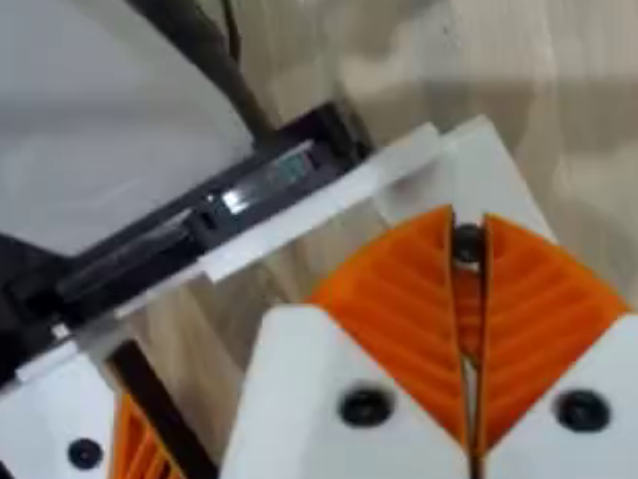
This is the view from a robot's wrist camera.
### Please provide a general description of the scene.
Orange ribbed gripper fingers with white mounts and dark fasteners occupy the lower right of the view, above a surface with a wood-grain appearance. A long black object with a glossy section lies diagonally beside a white strip, and a large pale grey area is visible at the upper left. Part of another orange and white ribbed device appears at the lower left.

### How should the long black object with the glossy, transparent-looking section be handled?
It should be held gently by its solid black casing, without pressing on the glossy section.

### depth of the point at 636,9 relative to the small dark screw at 465,242, how much more
(Unit: inches)
6.9 in

### The point at 87,120 is it farther from camera than the point at 91,339? True or false?
false

### Out of the point at 337,79 and the point at 155,52, which one is the farther away?
the point at 337,79

